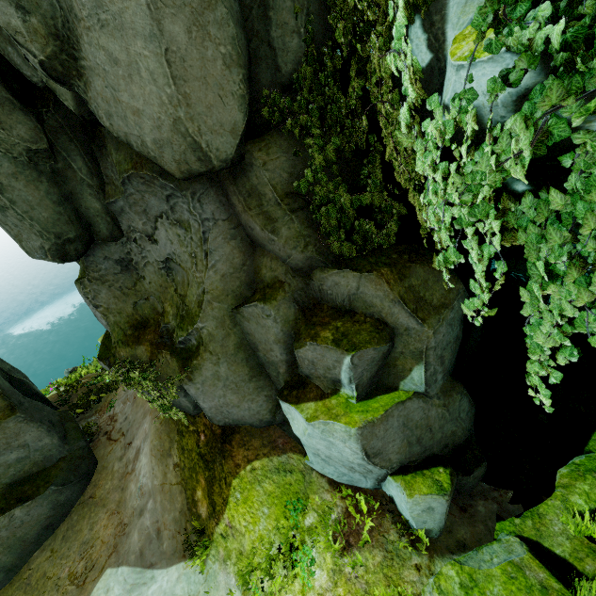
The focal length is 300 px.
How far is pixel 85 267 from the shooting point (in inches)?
280

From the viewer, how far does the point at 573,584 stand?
4.59 meters

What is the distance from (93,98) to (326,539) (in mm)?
8748

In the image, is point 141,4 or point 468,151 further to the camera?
point 141,4

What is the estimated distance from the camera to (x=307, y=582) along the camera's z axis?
18.7 ft

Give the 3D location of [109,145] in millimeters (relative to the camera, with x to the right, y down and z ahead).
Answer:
(-3617, -2928, 5786)

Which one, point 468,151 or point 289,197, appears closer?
point 468,151

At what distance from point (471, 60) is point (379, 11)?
237cm

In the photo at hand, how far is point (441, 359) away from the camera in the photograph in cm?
545

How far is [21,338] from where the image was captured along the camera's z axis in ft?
252

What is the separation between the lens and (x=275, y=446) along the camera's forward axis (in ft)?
22.5

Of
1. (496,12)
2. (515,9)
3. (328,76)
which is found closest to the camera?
(515,9)

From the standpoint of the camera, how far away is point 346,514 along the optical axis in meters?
6.09

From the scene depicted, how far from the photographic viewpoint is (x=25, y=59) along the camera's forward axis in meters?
4.70

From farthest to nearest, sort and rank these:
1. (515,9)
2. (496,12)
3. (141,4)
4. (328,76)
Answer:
(328,76) → (141,4) → (496,12) → (515,9)

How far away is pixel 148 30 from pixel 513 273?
13079 mm

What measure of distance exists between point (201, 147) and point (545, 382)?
983 centimetres

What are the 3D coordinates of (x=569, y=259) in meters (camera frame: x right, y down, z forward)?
(2.26, -0.32, 2.51)

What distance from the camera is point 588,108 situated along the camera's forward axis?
2.10 meters

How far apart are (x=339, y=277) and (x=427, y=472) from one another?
3.97m

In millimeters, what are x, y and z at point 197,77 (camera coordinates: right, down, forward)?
(-1443, -3153, 4310)

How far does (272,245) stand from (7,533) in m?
11.1

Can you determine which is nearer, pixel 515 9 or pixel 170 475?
pixel 515 9
